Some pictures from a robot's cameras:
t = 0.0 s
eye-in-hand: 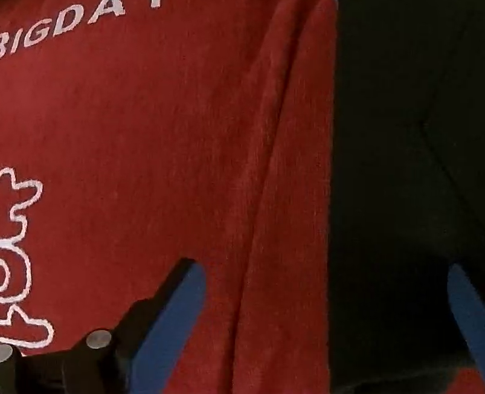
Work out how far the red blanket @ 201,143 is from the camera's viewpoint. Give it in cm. 21.8
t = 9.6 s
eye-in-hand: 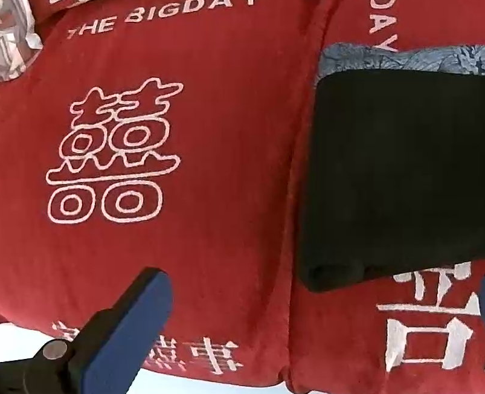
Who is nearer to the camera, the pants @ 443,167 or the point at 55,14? pants @ 443,167
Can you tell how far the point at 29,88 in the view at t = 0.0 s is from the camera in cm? 24.9
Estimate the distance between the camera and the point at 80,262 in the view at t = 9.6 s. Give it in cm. 41.6
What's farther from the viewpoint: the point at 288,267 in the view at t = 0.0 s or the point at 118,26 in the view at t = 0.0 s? point at 118,26 in the view at t = 0.0 s
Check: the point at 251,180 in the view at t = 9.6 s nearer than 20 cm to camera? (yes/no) No
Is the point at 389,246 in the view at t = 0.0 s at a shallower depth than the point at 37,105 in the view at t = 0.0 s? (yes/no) Yes
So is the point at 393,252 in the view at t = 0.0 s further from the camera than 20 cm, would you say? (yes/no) No
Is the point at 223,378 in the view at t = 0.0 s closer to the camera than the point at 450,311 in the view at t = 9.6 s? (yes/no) Yes
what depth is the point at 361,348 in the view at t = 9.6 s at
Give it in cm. 33.3
